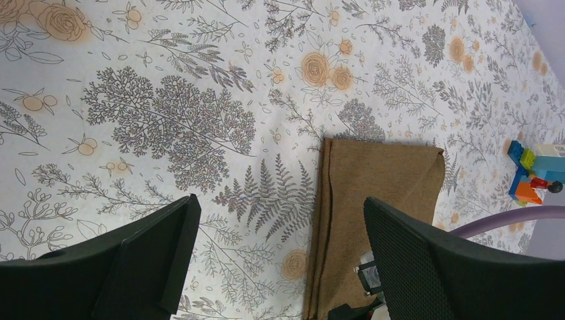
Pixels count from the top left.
Q: When the floral table cover at pixel <175, 98> is dragged toward the photo's centre, which side of it trails, right or left?
A: left
Q: Suppose the cloth at pixel <395, 173> gets nudged to the left in the picture; would it end up more centred?
A: yes
Q: Which half, top or bottom, does the floral table cover at pixel <175, 98> occupy after the frame is given a three-quarter turn anticlockwise?
A: top
